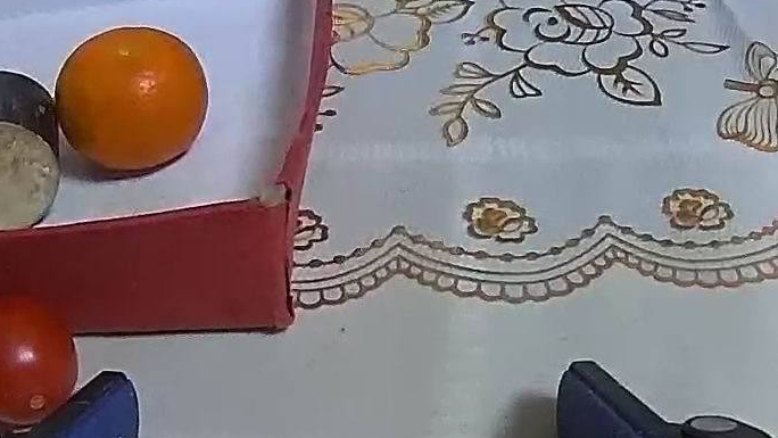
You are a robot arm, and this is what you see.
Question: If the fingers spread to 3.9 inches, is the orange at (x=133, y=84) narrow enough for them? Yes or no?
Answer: yes

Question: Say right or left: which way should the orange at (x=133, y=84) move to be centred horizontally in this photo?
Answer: right

